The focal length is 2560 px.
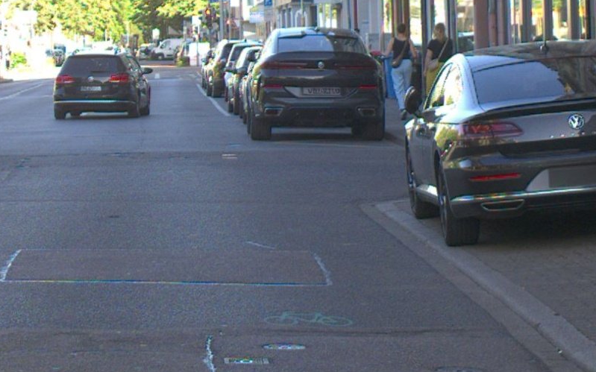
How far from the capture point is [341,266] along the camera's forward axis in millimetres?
17791

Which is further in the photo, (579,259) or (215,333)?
(579,259)

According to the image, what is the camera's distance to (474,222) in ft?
61.1

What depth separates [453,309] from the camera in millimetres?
15168

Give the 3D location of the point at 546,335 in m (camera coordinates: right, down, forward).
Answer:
(1.33, 0.80, 13.89)

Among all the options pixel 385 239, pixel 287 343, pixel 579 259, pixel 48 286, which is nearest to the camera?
pixel 287 343

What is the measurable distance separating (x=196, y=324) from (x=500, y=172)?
456 centimetres

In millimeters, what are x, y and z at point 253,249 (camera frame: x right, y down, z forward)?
(-326, 464, 18980)

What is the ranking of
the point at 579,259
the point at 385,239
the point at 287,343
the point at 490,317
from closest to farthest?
the point at 287,343, the point at 490,317, the point at 579,259, the point at 385,239

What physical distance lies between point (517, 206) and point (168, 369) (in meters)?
6.22

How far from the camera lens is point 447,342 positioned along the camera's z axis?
13530 millimetres

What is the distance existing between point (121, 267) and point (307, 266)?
1285 mm

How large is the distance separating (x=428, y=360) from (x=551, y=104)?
18.5ft

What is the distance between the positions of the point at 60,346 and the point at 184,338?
0.79 meters

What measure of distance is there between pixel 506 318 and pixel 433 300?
930 mm

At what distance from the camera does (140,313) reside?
1463cm

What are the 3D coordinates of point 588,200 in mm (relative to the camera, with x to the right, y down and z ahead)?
(2019, 96, 17903)

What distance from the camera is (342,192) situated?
1002 inches

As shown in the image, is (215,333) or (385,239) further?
(385,239)

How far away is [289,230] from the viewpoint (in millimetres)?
21009

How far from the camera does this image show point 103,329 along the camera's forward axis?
13.8m

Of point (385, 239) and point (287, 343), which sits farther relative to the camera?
point (385, 239)

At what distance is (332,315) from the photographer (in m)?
14.9
